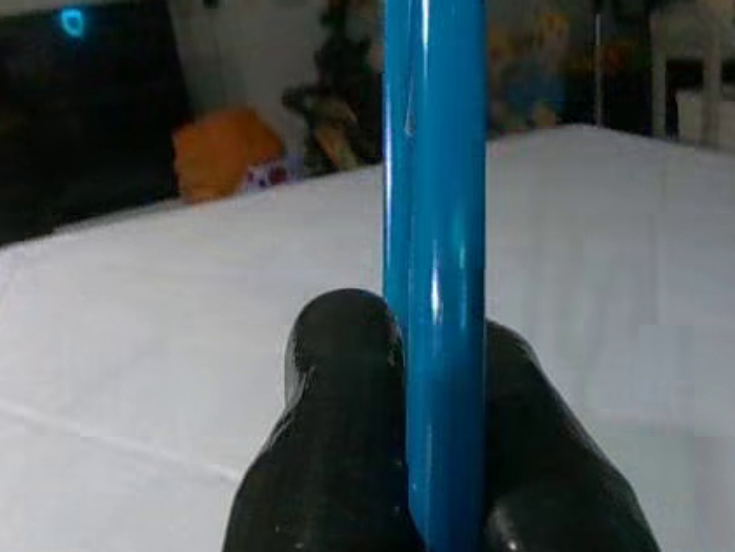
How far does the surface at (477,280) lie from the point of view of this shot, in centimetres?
The estimated depth of the surface at (477,280) from the camera is 6.2 cm.
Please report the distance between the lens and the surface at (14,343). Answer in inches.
The surface at (14,343) lies at roughly 20.2 in from the camera.
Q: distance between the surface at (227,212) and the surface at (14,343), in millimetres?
The distance separating the surface at (227,212) and the surface at (14,343) is roughly 342 mm.
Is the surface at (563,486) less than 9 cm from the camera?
Yes
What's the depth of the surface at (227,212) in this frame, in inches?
The surface at (227,212) lies at roughly 32.2 in from the camera.
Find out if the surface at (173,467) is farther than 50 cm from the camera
No
